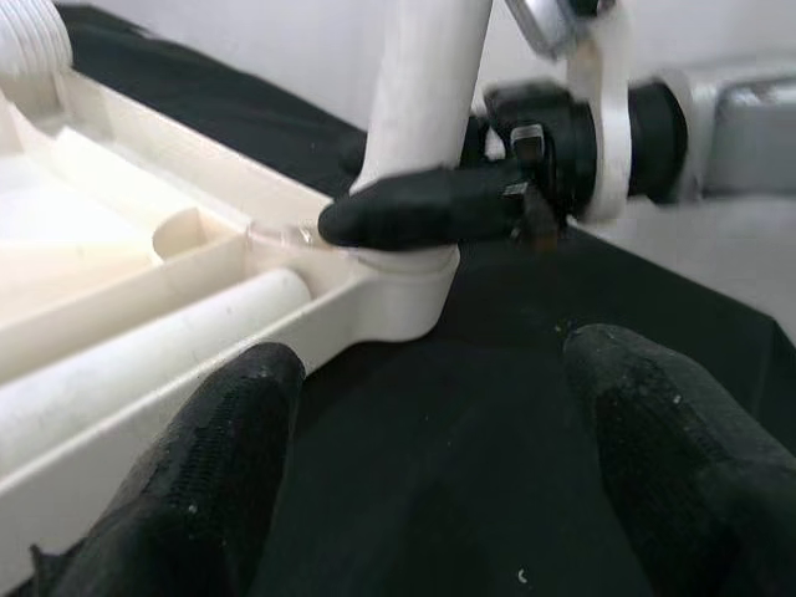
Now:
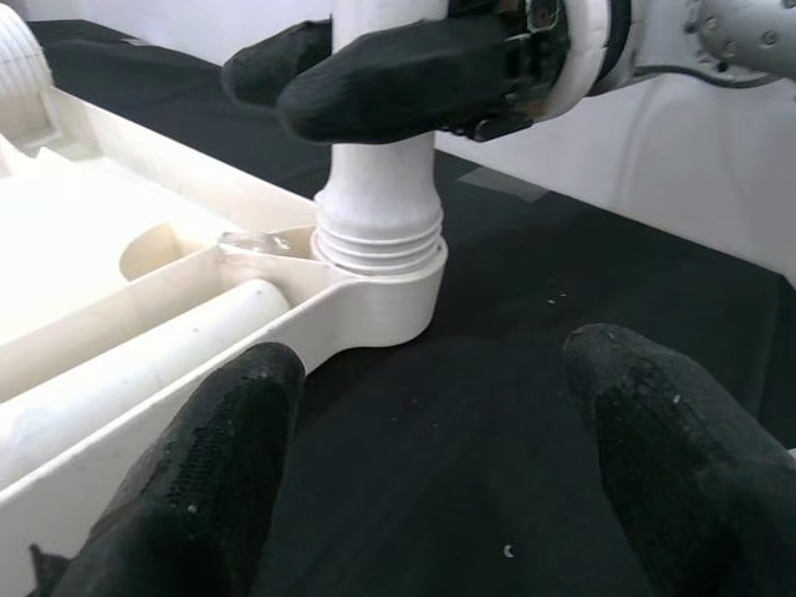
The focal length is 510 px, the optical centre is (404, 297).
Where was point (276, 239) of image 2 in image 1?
[302, 231]
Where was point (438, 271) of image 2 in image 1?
[449, 275]
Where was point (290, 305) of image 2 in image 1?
[312, 295]
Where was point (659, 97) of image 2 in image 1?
hidden
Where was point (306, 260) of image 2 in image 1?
[329, 254]
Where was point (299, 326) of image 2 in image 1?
[324, 314]
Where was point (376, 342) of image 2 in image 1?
[387, 337]
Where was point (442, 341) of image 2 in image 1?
[447, 340]
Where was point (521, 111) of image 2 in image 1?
moved
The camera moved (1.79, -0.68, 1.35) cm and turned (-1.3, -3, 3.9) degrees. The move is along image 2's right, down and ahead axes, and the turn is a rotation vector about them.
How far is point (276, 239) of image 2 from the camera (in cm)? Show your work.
Same point in image 1: (302, 231)
Lens distortion: small
With the camera's turn undone = (302, 231) rotated by (1.3, 3, -3.9) degrees = (325, 226)
Shift in x = 325 - 276 = 49 px
Pixels from centre = 325 - 404 = -79 px
Depth = (focal length * move right - pixels from centre * move ahead) / shift = (510 * 1.79 - (-79) * 1.35) / 49 = (912.9 - (-106.65)) / 49 = 1019.55 / 49 = 20.8 cm
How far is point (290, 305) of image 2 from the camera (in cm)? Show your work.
Same point in image 1: (312, 295)
Lens distortion: small
With the camera's turn undone = (312, 295) rotated by (1.3, 3, -3.9) degrees = (339, 289)
Shift in x = 339 - 290 = 49 px
Pixels from centre = 339 - 404 = -65 px
Depth = (focal length * move right - pixels from centre * move ahead) / shift = (510 * 1.79 - (-65) * 1.35) / 49 = (912.9 - (-87.75)) / 49 = 1000.65 / 49 = 20.4 cm
